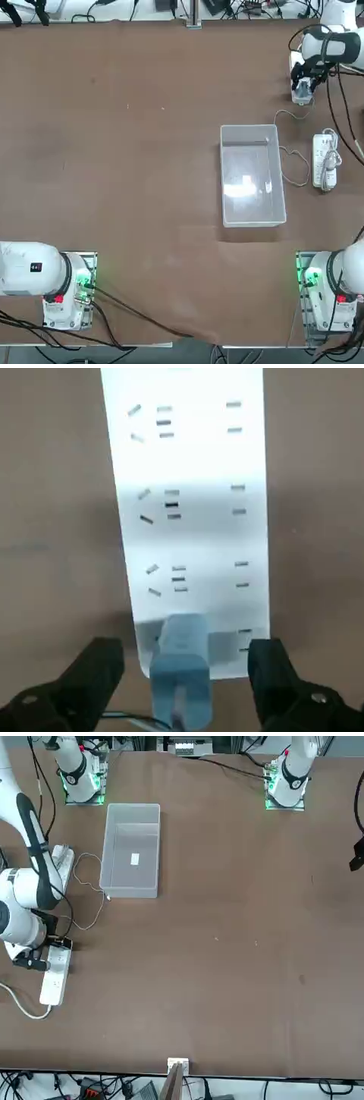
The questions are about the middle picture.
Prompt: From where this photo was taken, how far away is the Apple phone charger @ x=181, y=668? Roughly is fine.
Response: It's about 13 cm away.

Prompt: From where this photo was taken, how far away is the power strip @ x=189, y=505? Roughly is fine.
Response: It's about 16 cm away.

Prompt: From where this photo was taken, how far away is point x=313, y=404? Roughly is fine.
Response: It's about 16 cm away.

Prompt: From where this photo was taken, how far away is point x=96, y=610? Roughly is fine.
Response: It's about 20 cm away.

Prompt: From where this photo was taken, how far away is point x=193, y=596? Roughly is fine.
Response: It's about 17 cm away.

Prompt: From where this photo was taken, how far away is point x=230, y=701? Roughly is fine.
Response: It's about 21 cm away.

